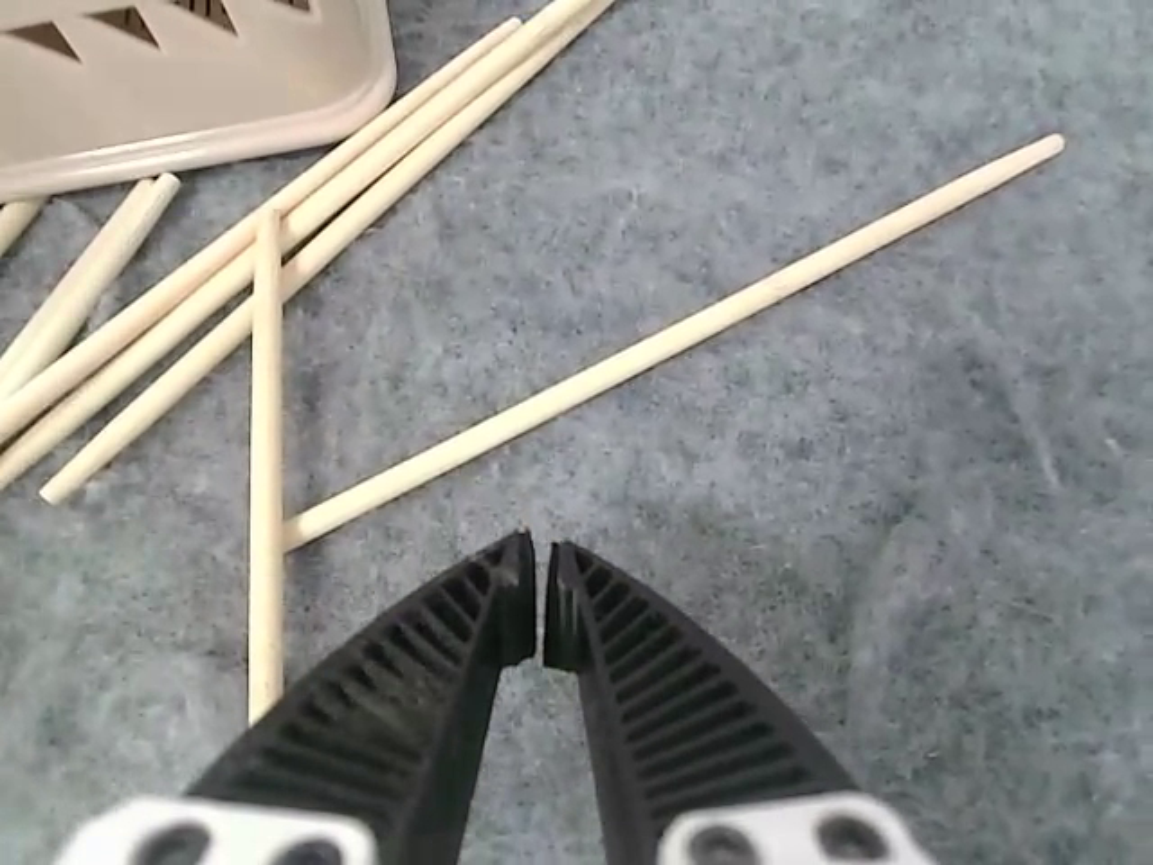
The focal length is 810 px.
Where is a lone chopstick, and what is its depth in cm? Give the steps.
Position in the image: (685, 343)
Edge pixels: (283, 539), (1063, 141)
Span in the image = √((1063 - 283)² + (539 - 141)²) = 876 px
Physical span ≈ 19.3 cm
Depth = focal length · physical span / span in the image = 810 · 19.3 / 876 = 17.8 cm
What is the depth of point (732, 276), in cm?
17.7
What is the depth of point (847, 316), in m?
0.17
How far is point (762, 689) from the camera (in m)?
0.10
